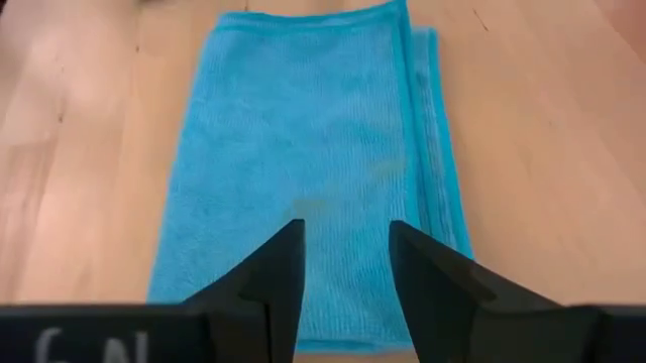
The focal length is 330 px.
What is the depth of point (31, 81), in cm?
26.4
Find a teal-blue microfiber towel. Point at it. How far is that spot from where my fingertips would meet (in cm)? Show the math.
Where the fingertips would meet: at (354, 233), depth ≈ 10.9 cm
Teal-blue microfiber towel: at (315, 139), depth ≈ 18.6 cm
Ahead = object depth - fingertip depth = 18.6 - 10.9 = 7.7 cm
Right of the fingertips ≈ -1.5 cm
Down from the fingertips ≈ -4.0 cm
Straight-line distance = sqrt(ahead^2 + right^2 + down^2) = sqrt(7.7^2 + (-1.5)^2 + (-4.0)^2) = 8.8 cm
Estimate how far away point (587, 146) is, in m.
0.171
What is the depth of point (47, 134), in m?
0.234
